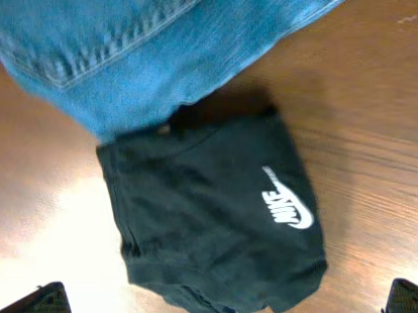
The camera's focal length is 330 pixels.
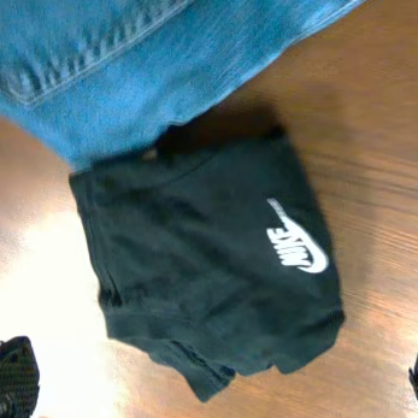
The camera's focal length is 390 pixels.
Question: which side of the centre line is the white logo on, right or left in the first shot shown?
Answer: right

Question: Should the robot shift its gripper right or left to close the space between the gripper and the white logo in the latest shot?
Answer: right

